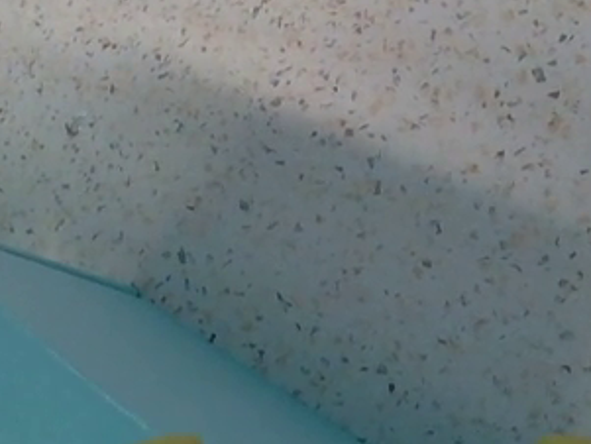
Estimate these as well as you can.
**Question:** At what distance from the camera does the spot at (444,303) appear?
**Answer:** Roughly 21.0 cm.

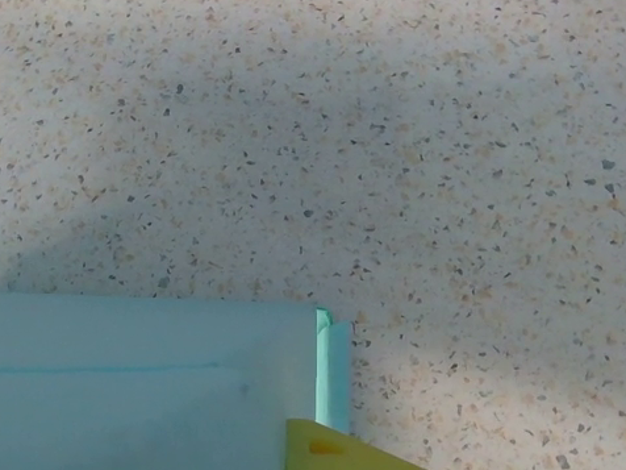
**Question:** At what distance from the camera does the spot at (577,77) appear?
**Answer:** Roughly 20.5 cm.

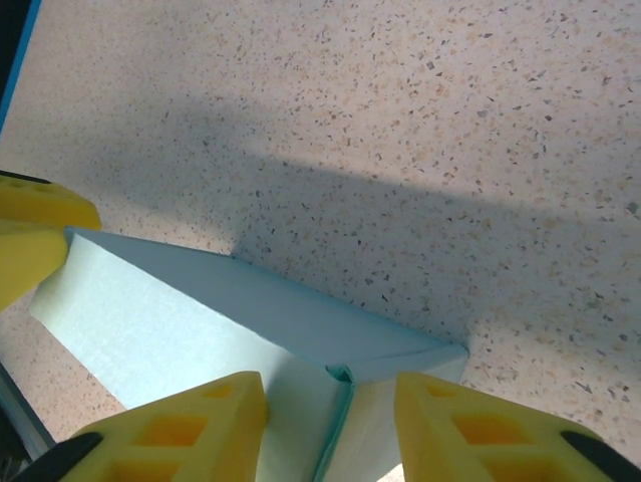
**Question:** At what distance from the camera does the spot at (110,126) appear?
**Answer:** Roughly 37.6 cm.

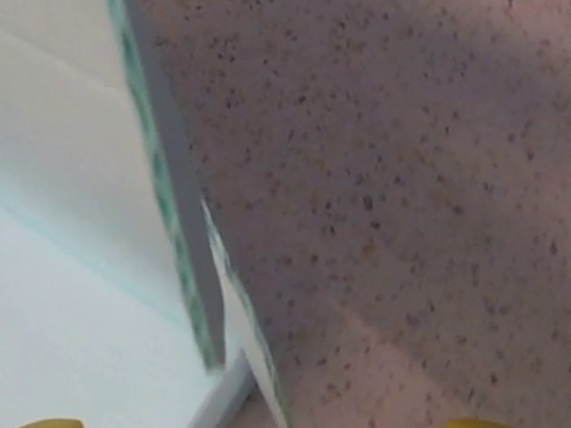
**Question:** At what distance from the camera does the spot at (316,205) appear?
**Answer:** Roughly 22.7 cm.

